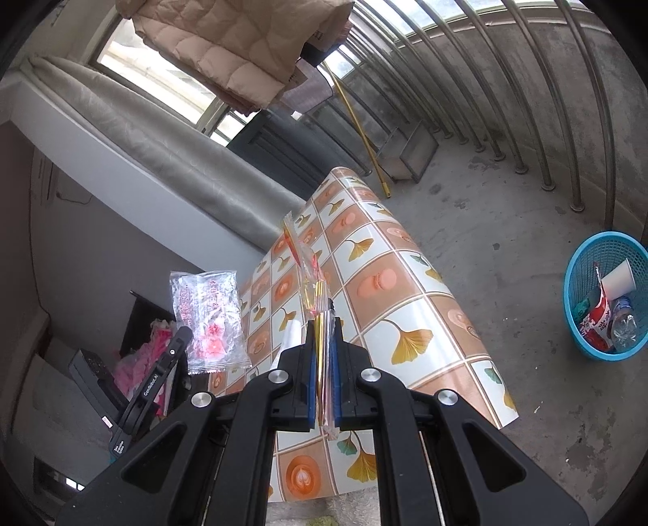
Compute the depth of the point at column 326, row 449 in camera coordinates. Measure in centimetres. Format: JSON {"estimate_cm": 22}
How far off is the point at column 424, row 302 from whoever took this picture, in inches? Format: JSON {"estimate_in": 10}
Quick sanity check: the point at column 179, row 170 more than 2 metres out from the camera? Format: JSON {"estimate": false}
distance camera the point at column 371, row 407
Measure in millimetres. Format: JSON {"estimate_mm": 67}
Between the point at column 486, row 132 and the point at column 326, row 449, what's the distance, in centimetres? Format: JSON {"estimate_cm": 115}
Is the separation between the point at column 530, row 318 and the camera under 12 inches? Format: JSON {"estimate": false}
